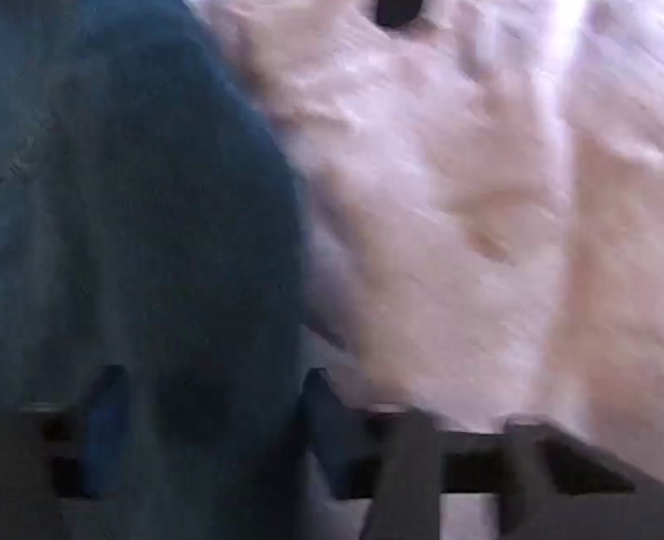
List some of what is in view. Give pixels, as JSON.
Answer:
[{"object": "jeans", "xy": [73, 163]}]

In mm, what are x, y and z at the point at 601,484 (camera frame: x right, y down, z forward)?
(42, 32, 85)

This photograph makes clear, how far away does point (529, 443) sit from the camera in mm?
94

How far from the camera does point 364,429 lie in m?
0.106

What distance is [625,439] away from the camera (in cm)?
13.6

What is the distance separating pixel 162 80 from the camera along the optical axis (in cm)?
18.9

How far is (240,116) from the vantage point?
184 millimetres

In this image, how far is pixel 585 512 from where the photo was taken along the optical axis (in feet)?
0.236

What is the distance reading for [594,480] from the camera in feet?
0.282

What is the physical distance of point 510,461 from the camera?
0.090m
